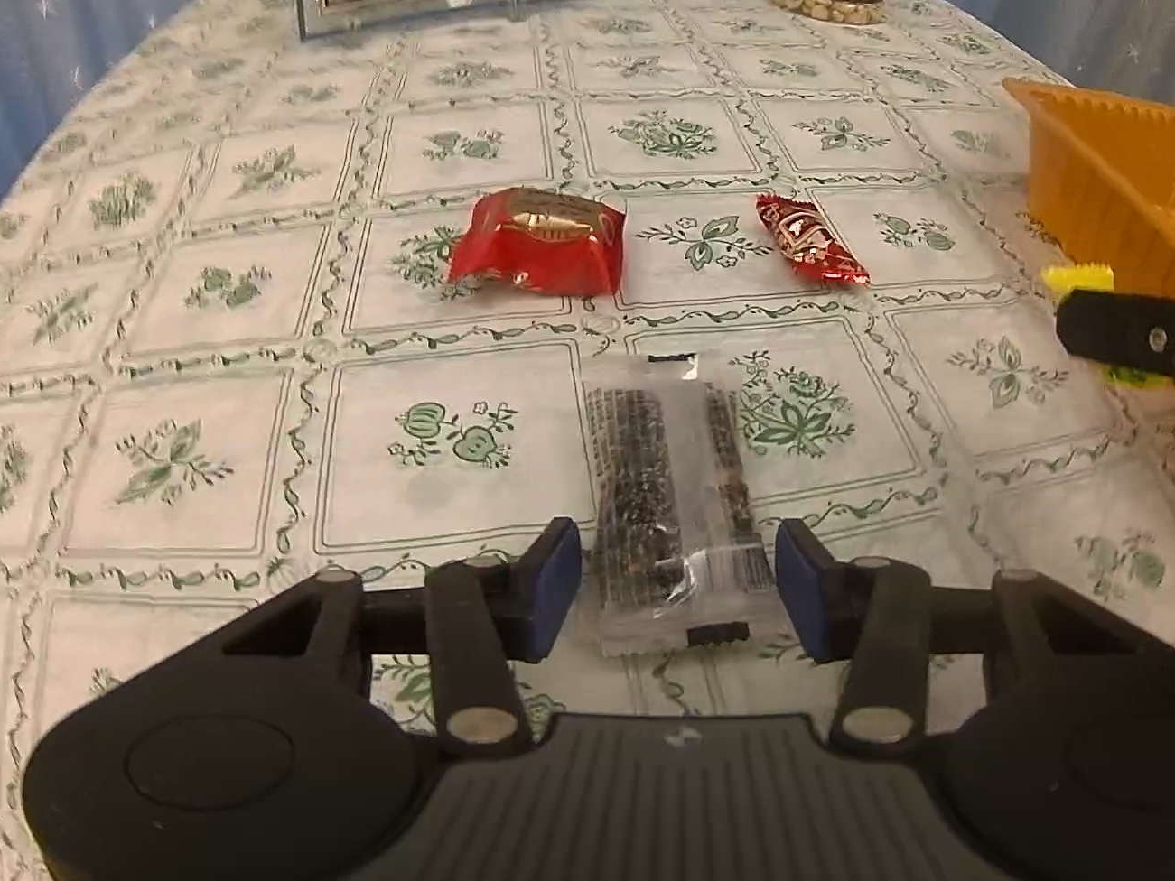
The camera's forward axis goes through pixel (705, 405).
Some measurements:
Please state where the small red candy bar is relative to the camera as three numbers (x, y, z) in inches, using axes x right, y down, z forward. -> (2.0, -2.0, 10.2)
